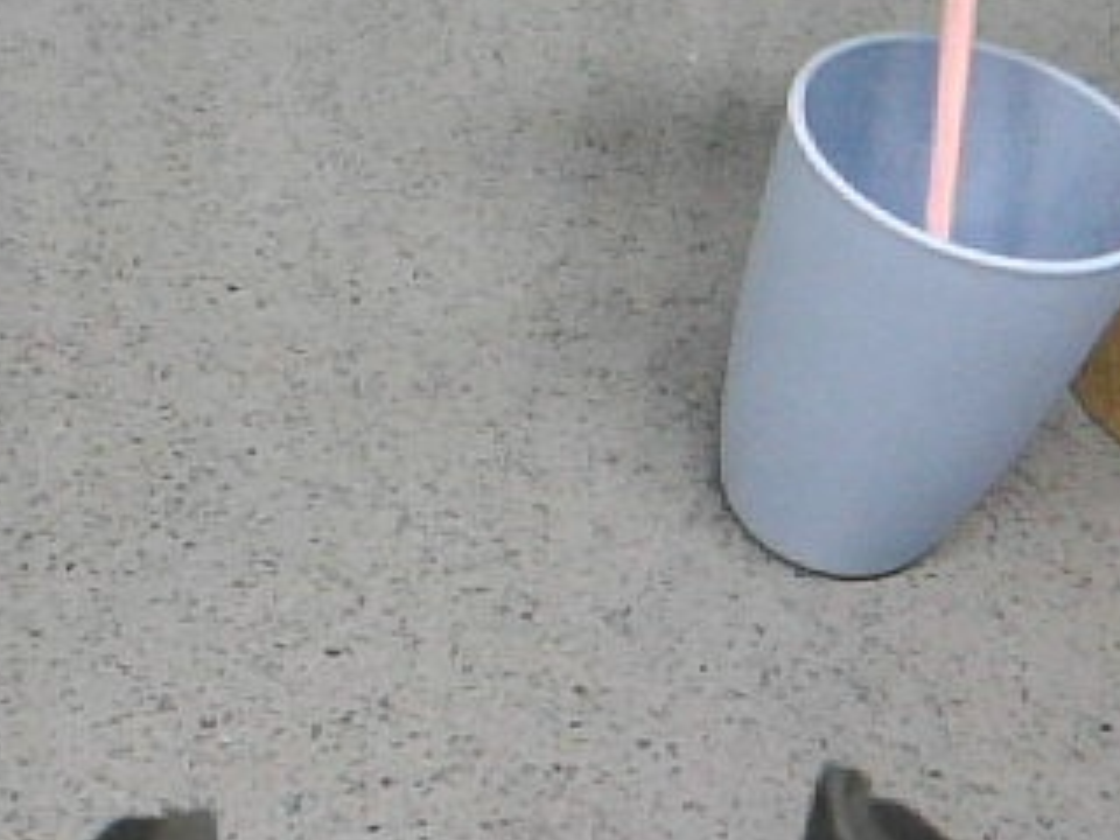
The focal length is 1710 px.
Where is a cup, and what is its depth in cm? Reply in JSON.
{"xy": [904, 358], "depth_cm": 33.6}
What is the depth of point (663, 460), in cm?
41.9
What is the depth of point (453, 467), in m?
0.406
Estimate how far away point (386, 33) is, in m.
0.527
